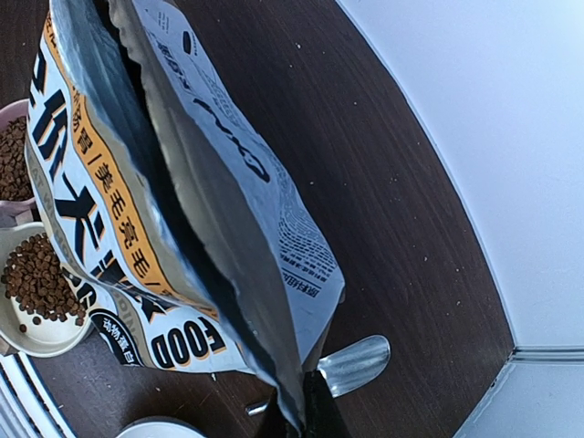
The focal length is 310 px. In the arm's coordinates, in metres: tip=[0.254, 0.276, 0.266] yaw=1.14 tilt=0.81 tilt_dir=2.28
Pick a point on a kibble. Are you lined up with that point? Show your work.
Kibble: pixel (39, 287)
Going straight down, the gripper lands at: (208, 331)
Gap right in the picture: about -0.178 m
Gap up in the picture: about 0.028 m
Picture right, in the arm's axes = (cos(yaw), sin(yaw)) = (cos(1.14), sin(1.14)) = (0.418, 0.909)
Picture up, in the arm's axes = (-sin(yaw), cos(yaw)) = (-0.909, 0.418)
Move = gap right * picture right + gap up * picture up = -0.178 * (0.418, 0.909) + 0.028 * (-0.909, 0.418) = (-0.100, -0.150) m
Goal = tip + move = (0.254, 0.276) + (-0.100, -0.150) = (0.154, 0.126) m
Length of the move = sqrt((-0.100)^2 + (-0.150)^2) = 0.180 m
Lined up (within 0.02 m)? 0.180 >= 0.02, so no
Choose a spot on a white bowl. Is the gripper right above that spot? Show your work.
White bowl: pixel (47, 339)
Going straight down, the gripper lands at: (208, 331)
Gap right in the picture: about -0.173 m
Gap up in the picture: about -0.022 m
Picture right, in the arm's axes = (cos(yaw), sin(yaw)) = (cos(1.14), sin(1.14)) = (0.418, 0.909)
Picture up, in the arm's axes = (-sin(yaw), cos(yaw)) = (-0.909, 0.418)
Move = gap right * picture right + gap up * picture up = -0.173 * (0.418, 0.909) + (-0.022) * (-0.909, 0.418) = (-0.052, -0.166) m
Goal = tip + move = (0.254, 0.276) + (-0.052, -0.166) = (0.202, 0.110) m
Length of the move = sqrt((-0.052)^2 + (-0.166)^2) = 0.174 m
Lined up (within 0.02 m)? 0.174 >= 0.02, so no
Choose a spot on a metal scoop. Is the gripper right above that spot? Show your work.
Metal scoop: pixel (349, 369)
Going straight down, the gripper lands at: (208, 331)
Gap right in the picture: about 0.144 m
Gap up in the picture: about -0.044 m
Picture right, in the arm's axes = (cos(yaw), sin(yaw)) = (cos(1.14), sin(1.14)) = (0.418, 0.909)
Picture up, in the arm's axes = (-sin(yaw), cos(yaw)) = (-0.909, 0.418)
Move = gap right * picture right + gap up * picture up = 0.144 * (0.418, 0.909) + (-0.044) * (-0.909, 0.418) = (0.100, 0.113) m
Goal = tip + move = (0.254, 0.276) + (0.100, 0.113) = (0.354, 0.389) m
Length of the move = sqrt(0.100^2 + 0.113^2) = 0.151 m
Lined up (within 0.02 m)? 0.151 >= 0.02, so no
